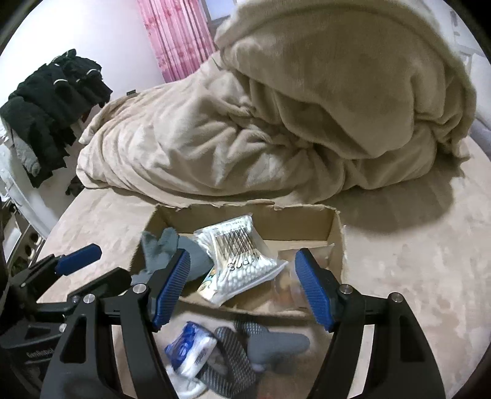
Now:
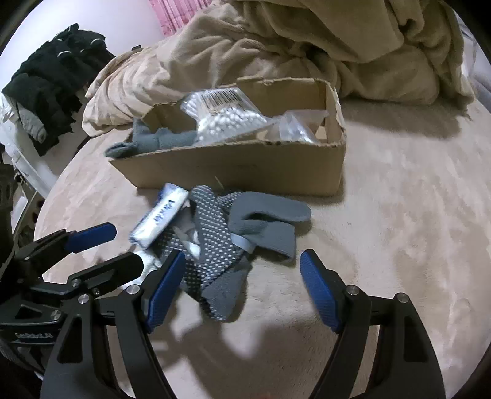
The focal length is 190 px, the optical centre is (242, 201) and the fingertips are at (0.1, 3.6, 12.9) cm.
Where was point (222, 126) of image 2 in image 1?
[239, 278]
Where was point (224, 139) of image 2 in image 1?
[240, 289]
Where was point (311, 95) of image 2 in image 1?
[319, 220]
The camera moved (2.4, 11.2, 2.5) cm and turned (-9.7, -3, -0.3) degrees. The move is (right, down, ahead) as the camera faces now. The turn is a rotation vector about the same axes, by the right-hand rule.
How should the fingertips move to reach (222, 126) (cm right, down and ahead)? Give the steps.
Same point in image 1: (239, 278)
Lens distortion: too large to triangulate
Depth by eye ≈ 15.6 cm
Right of the camera ≈ -1.7 cm
Down from the camera ≈ -6.5 cm
From the fingertips = (right, down, depth) - fingertips = (-1.7, -6.5, 15.6) - (0.1, 3.6, 12.9) = (-1.8, -10.1, 2.7) cm
Is that point where the fingertips would close? no
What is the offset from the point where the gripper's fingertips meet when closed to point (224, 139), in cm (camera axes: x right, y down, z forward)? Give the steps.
Same point in image 1: (240, 289)
Lens distortion: too large to triangulate
Depth by eye ≈ 15.8 cm
Right of the camera ≈ -1.6 cm
Down from the camera ≈ -5.4 cm
From the fingertips = (right, down, depth) - fingertips = (-1.6, -5.4, 15.8) - (0.1, 3.6, 12.9) = (-1.7, -9.0, 2.9) cm
Is that point where the fingertips would close? no
